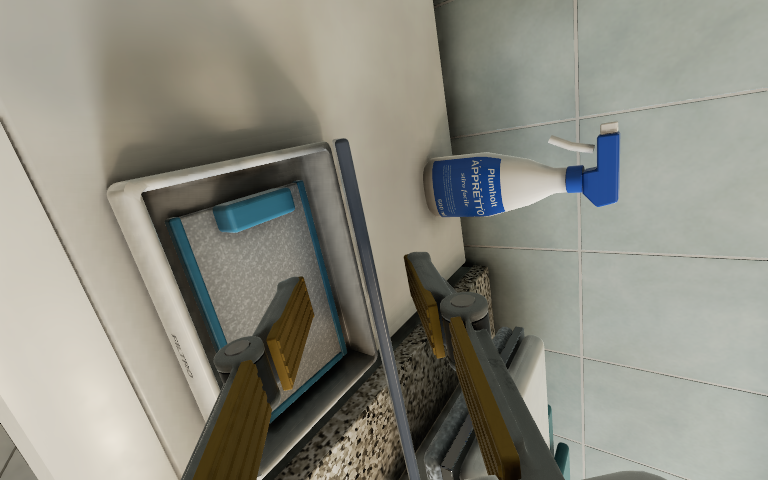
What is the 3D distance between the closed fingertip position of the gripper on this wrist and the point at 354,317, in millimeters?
216

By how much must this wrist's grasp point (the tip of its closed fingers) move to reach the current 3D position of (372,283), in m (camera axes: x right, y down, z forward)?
(0.007, -0.010, -0.008)

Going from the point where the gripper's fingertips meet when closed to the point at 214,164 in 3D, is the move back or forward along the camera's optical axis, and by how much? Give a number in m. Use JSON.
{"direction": "forward", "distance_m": 0.065}

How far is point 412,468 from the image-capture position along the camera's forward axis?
0.197m

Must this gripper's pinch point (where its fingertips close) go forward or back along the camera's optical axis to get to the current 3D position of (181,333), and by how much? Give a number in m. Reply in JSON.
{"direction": "forward", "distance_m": 0.055}

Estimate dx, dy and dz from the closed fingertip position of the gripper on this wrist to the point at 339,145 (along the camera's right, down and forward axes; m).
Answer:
(-0.006, -0.069, -0.027)

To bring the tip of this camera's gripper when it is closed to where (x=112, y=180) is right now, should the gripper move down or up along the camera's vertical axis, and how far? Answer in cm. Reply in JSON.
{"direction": "up", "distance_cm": 6.7}

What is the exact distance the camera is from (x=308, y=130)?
34.3cm

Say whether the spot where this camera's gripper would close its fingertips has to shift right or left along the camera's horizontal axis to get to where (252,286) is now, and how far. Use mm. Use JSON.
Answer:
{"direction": "left", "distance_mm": 96}

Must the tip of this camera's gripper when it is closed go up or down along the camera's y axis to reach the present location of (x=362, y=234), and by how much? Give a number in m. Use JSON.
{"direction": "up", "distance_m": 0.032}

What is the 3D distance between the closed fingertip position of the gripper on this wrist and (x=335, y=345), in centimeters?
21.6

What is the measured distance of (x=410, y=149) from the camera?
0.491m

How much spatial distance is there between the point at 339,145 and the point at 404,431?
0.153 m

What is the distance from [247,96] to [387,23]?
0.245 meters

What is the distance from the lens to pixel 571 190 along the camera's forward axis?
1.383 feet

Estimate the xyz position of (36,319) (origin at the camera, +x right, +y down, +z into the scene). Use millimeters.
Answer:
(-195, 45, 195)

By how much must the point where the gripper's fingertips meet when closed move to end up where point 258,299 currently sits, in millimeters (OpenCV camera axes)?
(-92, 20, 121)

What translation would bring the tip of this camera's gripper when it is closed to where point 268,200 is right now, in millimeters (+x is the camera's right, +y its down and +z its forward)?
(-77, -61, 102)

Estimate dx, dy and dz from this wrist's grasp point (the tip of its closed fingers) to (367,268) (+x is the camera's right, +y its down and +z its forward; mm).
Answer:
(5, -17, -10)
